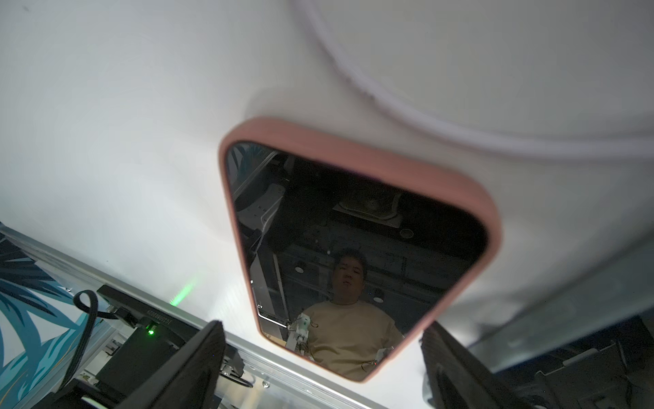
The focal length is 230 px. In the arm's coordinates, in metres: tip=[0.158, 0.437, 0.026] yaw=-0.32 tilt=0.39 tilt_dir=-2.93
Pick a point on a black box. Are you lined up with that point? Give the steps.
Black box: pixel (155, 320)
Going straight down, the gripper lands at: (330, 314)
Error right in the image ≈ -0.194 m
Error up in the image ≈ -0.143 m
Image right, in the arm's axes = (cos(yaw), sin(yaw)) = (cos(-0.32), sin(-0.32)) = (0.949, -0.315)
Image up, in the arm's axes = (-sin(yaw), cos(yaw)) = (0.315, 0.949)
Move = error right · image right + error up · image up = -0.194 · (0.949, -0.315) + (-0.143) · (0.315, 0.949) = (-0.229, -0.075) m
New position = tip + move = (0.158, 0.437) + (-0.229, -0.075) = (-0.071, 0.362) m
Length of the move = √((-0.229)² + (-0.075)²) = 0.241 m
Lined up (within 0.02 m)? 0.241 ≥ 0.02, so no
